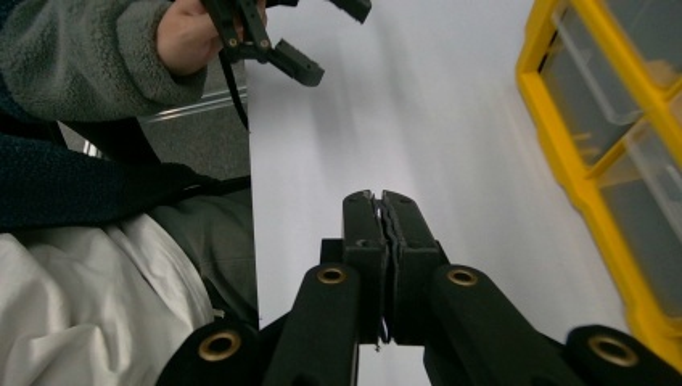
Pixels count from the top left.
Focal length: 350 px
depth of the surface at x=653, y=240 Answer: About 23.0 cm.
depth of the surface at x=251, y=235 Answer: About 42.1 cm.
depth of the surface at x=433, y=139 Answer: About 35.2 cm.
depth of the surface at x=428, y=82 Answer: About 38.4 cm.
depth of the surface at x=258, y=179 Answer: About 36.5 cm.
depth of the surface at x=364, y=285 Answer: About 8.0 cm.
